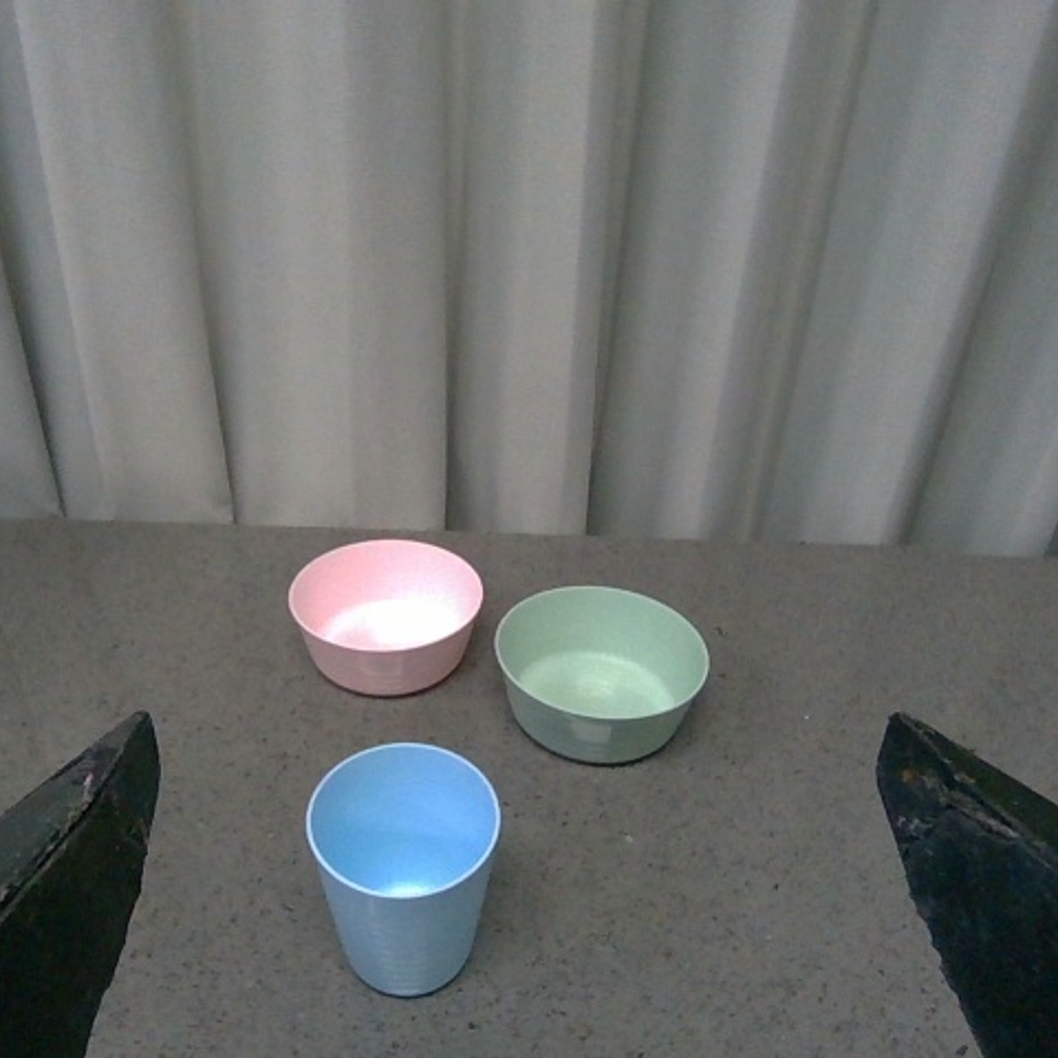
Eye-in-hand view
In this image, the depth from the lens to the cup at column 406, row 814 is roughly 39.9 cm.
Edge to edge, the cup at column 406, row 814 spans 7.3 cm.
